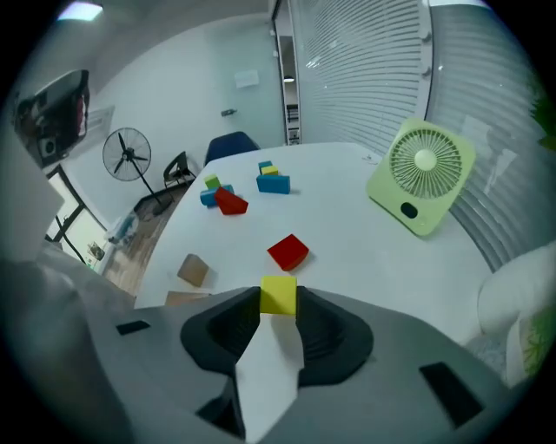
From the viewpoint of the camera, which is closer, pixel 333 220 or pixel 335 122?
pixel 333 220

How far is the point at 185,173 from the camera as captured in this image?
1.875 metres

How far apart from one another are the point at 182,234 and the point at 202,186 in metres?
0.164

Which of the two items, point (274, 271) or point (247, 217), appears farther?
point (247, 217)

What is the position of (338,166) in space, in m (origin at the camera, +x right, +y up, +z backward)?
(0.151, 0.141, -0.302)

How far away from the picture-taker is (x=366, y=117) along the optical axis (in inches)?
13.87

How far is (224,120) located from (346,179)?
7.146 feet

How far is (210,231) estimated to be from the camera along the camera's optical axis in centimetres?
19.8

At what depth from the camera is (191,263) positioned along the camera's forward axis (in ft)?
0.423

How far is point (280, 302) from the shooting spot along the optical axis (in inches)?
4.10

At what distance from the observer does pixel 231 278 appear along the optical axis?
0.467 feet

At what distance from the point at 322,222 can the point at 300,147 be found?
1.193 feet

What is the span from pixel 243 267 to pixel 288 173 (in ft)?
0.759

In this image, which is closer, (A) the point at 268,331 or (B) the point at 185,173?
(A) the point at 268,331

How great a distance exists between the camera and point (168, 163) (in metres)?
1.873

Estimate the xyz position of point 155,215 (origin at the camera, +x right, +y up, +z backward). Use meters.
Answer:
(-2.111, 0.125, -1.778)

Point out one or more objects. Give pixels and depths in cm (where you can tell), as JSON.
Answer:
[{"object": "fan", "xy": [421, 177]}, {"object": "tan block", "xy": [193, 270], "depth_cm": 12.9}, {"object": "yellow block", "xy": [278, 294]}, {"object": "red block", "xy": [288, 252], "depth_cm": 13.8}]

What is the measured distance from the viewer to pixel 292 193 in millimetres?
239
